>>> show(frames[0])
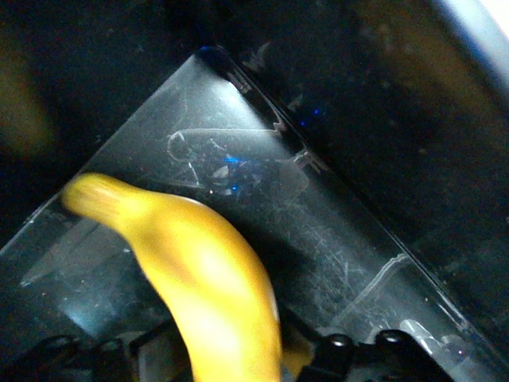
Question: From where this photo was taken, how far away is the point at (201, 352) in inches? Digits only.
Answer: 4.0

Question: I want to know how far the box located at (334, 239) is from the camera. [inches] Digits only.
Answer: 5.7

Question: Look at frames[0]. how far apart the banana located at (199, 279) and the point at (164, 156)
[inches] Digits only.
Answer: 2.4

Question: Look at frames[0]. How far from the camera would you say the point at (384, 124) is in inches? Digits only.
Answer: 3.1

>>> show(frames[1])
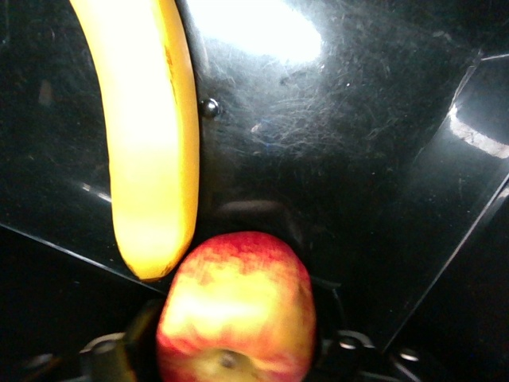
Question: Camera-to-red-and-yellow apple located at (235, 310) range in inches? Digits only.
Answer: 4.4

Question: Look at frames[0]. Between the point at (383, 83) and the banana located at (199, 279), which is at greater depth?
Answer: banana located at (199, 279)

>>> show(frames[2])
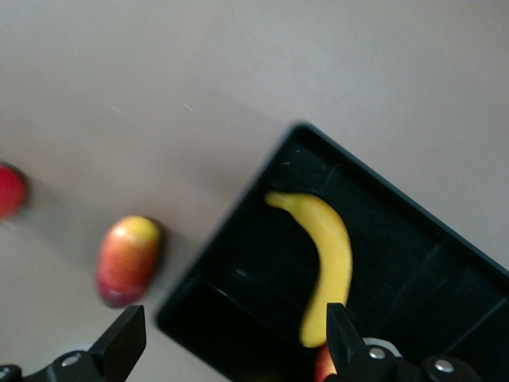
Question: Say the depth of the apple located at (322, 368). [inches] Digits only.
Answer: 13.6

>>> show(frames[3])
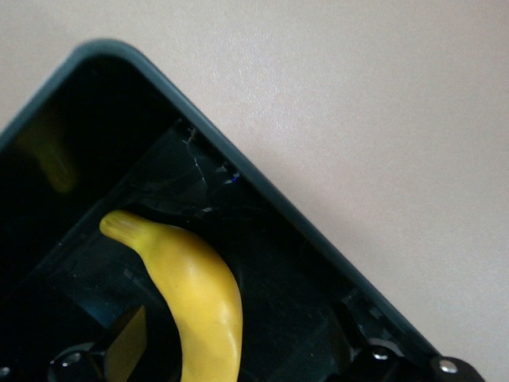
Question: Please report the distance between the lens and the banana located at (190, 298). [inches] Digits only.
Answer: 6.5

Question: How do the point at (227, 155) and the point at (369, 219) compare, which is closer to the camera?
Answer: point at (227, 155)

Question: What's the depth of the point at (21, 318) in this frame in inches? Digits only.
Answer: 7.9

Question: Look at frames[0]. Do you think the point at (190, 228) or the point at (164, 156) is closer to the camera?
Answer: point at (190, 228)

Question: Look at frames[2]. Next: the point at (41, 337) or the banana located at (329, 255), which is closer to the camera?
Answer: banana located at (329, 255)

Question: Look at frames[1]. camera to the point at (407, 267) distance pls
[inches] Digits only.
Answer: 6.7

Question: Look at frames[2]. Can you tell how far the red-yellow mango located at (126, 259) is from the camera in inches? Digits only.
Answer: 13.7

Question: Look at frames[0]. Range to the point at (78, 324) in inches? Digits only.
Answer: 5.8

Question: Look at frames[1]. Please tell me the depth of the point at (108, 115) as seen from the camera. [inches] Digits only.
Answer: 4.8

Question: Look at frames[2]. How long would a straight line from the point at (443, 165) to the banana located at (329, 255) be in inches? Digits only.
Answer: 6.1

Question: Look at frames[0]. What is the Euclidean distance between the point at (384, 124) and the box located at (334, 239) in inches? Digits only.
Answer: 3.1

